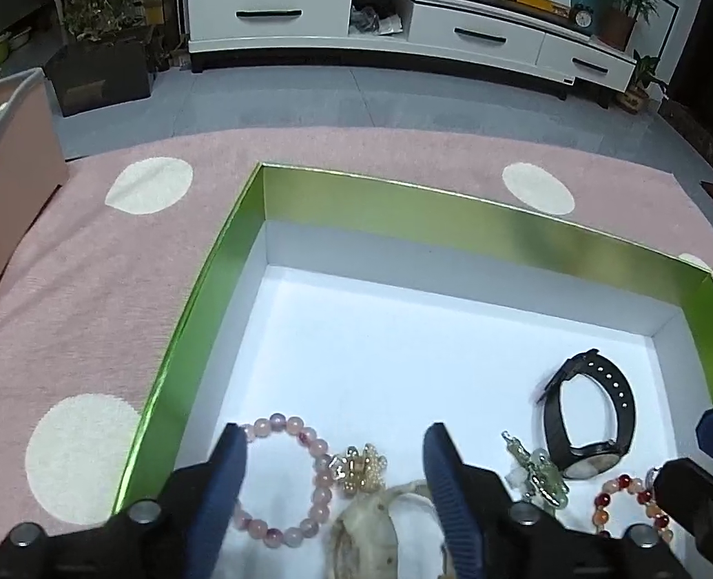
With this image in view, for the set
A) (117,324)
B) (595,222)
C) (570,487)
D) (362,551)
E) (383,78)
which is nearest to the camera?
(362,551)

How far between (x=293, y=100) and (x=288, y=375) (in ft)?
4.335

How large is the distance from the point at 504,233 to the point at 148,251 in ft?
0.687

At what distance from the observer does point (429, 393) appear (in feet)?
0.674

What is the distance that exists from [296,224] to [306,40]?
150.1 centimetres

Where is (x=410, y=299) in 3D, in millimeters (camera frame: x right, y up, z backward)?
(31, -5, -240)

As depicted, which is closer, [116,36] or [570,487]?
[570,487]

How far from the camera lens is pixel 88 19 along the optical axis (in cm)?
113.5

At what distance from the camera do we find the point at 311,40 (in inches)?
55.23

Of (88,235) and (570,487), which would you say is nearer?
(570,487)

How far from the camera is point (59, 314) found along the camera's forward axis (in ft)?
0.677

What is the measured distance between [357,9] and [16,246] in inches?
63.24

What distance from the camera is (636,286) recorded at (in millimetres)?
214

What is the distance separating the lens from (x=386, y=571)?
0.380 ft

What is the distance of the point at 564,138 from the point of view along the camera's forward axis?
146.0 cm

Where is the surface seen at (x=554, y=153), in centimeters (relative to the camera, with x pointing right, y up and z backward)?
(20.1, 14.0, -38.3)

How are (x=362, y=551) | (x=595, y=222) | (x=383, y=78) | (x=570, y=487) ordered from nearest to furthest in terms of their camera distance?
(x=362, y=551) → (x=570, y=487) → (x=595, y=222) → (x=383, y=78)

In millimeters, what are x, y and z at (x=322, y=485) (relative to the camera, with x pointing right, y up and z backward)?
(-14, -84, -168)

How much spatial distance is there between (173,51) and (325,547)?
1.801 meters

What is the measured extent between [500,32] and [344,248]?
1713 mm

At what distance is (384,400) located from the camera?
200mm

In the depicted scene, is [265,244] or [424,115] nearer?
[265,244]

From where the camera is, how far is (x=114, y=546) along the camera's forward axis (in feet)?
0.187
